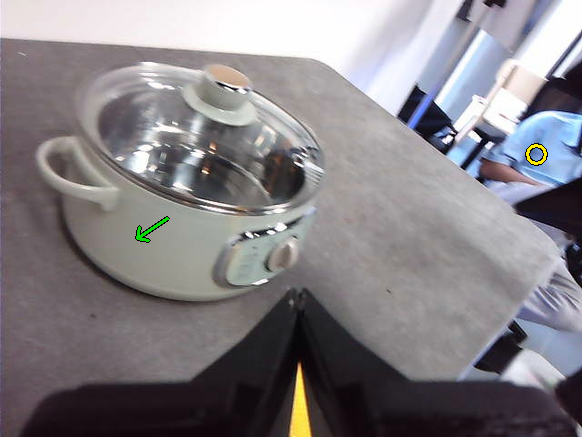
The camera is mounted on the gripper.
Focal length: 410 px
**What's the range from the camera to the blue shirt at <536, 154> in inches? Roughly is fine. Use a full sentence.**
The range from the camera to the blue shirt at <536, 154> is 62 inches.

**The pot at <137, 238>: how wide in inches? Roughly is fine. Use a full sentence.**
From the image, the width of the pot at <137, 238> is estimated at 9 inches.

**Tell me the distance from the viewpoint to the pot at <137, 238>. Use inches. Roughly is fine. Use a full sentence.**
The pot at <137, 238> is at a depth of 13 inches.

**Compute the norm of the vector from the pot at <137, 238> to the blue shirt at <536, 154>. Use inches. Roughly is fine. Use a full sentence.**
Measured in 3D, the distance from the pot at <137, 238> to the blue shirt at <536, 154> is 64 inches.

